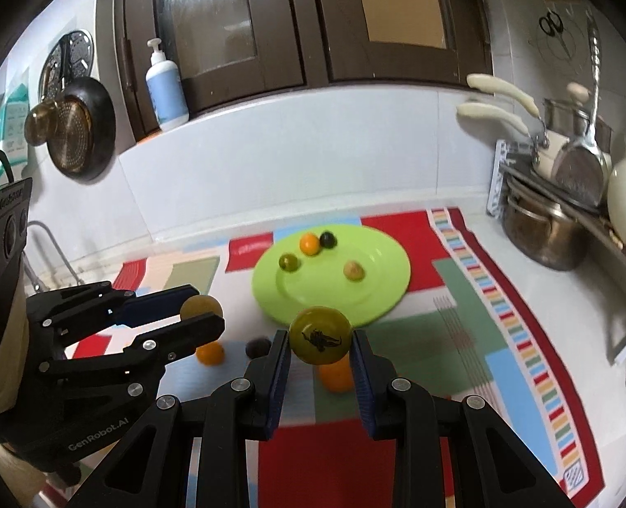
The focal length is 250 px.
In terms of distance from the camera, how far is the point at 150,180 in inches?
15.61

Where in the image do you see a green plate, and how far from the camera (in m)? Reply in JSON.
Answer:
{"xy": [381, 282], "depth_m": 0.321}

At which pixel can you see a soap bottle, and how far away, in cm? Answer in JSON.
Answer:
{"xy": [166, 92], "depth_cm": 31.3}

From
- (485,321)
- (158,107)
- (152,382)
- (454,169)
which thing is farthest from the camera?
(454,169)

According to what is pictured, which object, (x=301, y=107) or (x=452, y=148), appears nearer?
(x=301, y=107)

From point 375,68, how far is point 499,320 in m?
0.450

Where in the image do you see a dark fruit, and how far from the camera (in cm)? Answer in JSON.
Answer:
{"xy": [257, 346], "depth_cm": 25.2}

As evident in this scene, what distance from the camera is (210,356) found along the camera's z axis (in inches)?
9.90

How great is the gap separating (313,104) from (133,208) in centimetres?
40.2

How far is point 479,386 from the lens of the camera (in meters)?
0.188

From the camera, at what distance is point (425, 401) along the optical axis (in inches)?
2.46

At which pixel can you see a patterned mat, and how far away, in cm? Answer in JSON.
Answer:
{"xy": [501, 315], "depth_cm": 25.0}

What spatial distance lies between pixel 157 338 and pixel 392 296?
253 mm

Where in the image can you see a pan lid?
[70,126]

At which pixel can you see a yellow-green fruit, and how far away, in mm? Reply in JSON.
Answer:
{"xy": [320, 335], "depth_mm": 104}

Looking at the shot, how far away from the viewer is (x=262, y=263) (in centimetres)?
38.0

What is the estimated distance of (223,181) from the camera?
415 mm

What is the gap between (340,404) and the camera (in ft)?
0.688

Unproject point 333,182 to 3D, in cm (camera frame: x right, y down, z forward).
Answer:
(3.4, -12.5, 42.8)

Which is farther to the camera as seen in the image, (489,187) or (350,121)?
(489,187)

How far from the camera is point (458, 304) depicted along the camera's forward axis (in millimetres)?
280

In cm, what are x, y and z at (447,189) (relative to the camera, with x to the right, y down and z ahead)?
(26.1, -13.0, 43.4)

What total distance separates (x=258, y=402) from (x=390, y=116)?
16.69 inches
